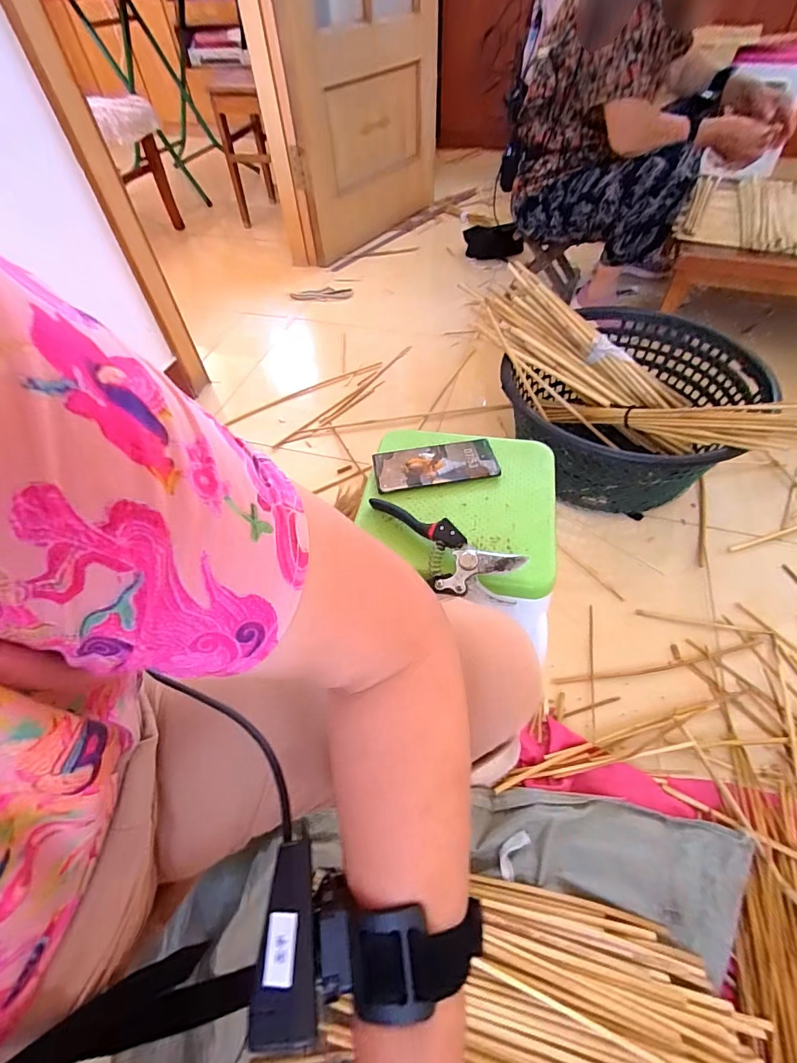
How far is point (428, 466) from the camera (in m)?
0.578
